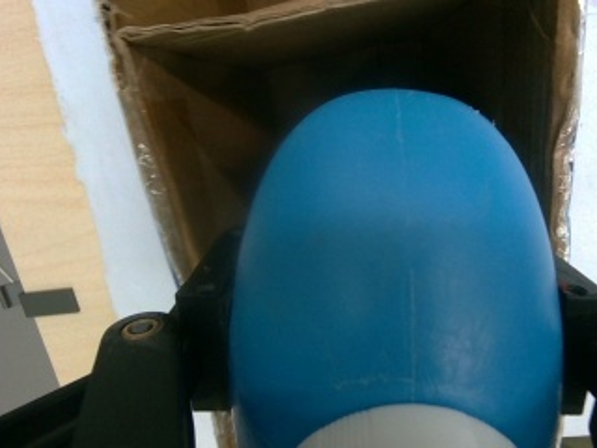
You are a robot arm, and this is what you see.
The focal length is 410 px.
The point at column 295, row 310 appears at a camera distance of 6.7 cm.
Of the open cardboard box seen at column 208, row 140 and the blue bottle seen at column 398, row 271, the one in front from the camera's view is the blue bottle.
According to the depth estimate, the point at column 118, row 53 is 9.7 cm from the camera.
